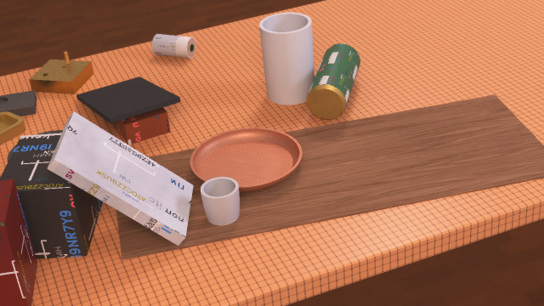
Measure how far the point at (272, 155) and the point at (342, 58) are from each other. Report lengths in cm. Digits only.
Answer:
19.7
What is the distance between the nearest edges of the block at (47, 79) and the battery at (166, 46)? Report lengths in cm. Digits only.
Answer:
9.7
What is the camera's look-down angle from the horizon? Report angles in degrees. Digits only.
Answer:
32
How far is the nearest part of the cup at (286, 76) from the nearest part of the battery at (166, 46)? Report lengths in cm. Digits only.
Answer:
16.8
